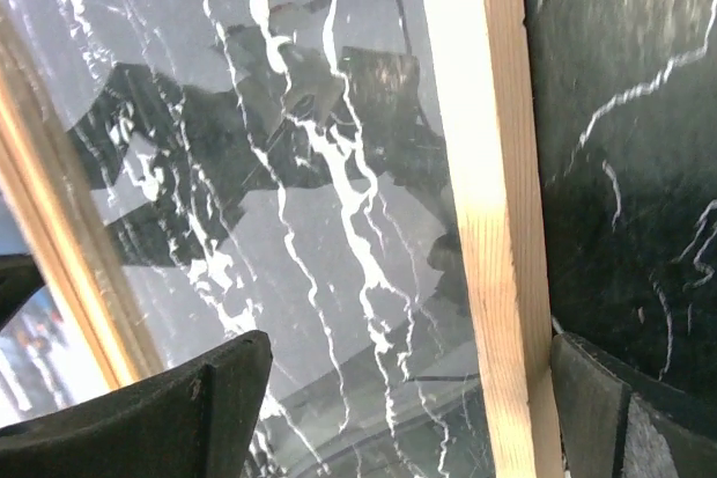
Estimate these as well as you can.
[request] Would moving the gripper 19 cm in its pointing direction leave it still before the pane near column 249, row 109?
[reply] No
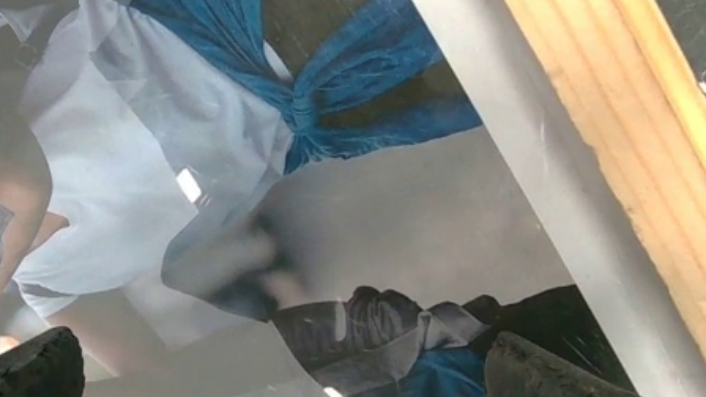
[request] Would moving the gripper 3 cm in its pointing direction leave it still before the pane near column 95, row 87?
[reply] Yes
